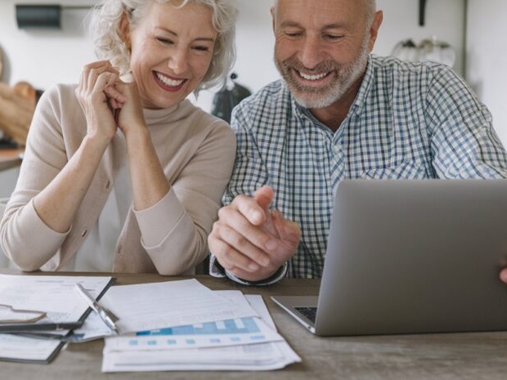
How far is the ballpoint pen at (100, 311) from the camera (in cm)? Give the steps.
Opposite edges: (76, 283), (119, 333)
Physical size across the line of sight ~ 8.6 cm
Size in pixels = sqrt((119 - 76)**2 + (333 - 283)**2) = 66 px
Focal length ~ 690 px
Distance from the camera = focal length * physical size / size in pixels = 690 * 8.6 / 66 = 89.9 cm
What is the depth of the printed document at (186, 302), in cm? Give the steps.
Opposite edges: (106, 309), (241, 292)
Physical size across the line of sight ~ 18.8 cm
Size in pixels = sqrt((241 - 106)**2 + (309 - 292)**2) = 136 px
Distance from the camera = focal length * physical size / size in pixels = 690 * 18.8 / 136 = 95.4 cm
